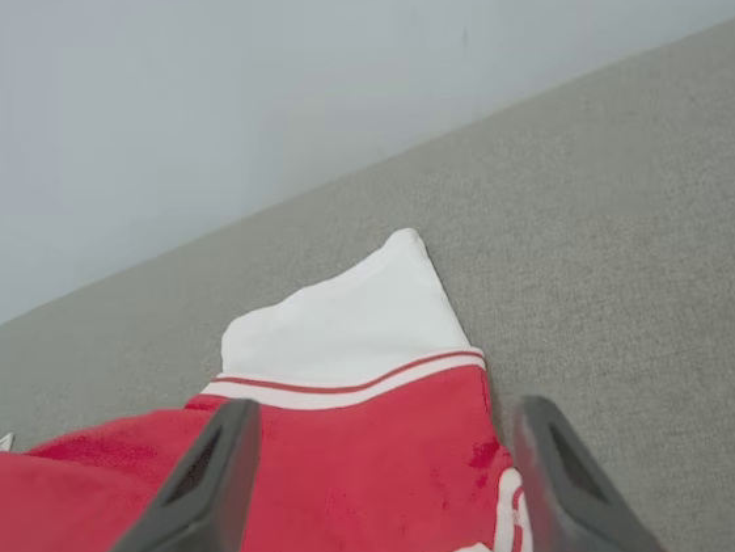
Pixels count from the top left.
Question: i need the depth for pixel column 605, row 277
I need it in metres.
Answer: 0.279 m

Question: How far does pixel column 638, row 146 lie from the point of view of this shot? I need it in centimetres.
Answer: 33.4 cm

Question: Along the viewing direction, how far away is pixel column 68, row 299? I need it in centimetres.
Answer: 58.1 cm

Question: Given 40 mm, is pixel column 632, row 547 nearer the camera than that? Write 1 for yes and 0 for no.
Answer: 0

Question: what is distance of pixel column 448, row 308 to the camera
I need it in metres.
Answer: 0.311 m

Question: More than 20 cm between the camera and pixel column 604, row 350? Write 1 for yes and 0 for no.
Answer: 1

